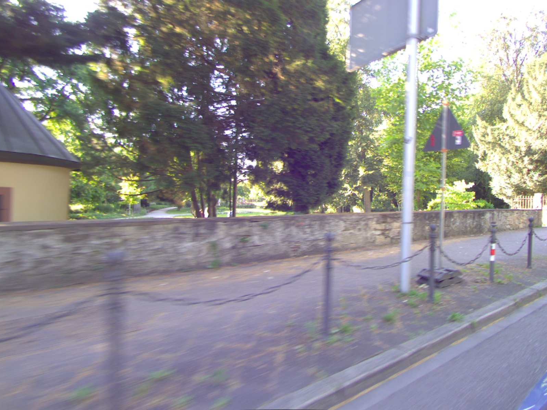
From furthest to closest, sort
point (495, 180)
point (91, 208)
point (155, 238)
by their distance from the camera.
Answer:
point (91, 208)
point (495, 180)
point (155, 238)

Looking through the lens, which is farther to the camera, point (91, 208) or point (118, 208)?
point (118, 208)

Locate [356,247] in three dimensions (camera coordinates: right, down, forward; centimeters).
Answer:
(207, 103, 841)

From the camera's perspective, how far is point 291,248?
728cm

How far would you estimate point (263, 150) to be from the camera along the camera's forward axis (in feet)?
27.4

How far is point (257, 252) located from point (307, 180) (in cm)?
426

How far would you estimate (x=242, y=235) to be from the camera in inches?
259

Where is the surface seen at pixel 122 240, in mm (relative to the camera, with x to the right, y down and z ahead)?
(-2347, 538, 5396)

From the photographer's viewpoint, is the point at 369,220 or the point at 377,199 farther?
the point at 377,199

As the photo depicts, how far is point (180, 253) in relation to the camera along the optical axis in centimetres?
587

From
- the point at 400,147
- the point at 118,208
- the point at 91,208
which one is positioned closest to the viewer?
the point at 400,147

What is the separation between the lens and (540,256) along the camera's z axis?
26.2ft

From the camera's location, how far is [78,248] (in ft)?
16.5

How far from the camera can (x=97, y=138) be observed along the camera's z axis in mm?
16079

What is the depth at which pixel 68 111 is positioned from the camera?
14.7 m

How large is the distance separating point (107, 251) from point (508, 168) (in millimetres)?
27440

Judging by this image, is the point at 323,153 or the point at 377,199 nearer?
the point at 323,153

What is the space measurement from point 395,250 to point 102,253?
6.24 meters

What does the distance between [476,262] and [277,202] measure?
305 inches

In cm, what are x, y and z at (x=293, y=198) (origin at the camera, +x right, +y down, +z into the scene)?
(73, -23, 1220)

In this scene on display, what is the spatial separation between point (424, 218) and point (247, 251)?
250 inches

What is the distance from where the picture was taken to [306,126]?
7.69 m

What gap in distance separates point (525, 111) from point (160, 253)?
24556 mm
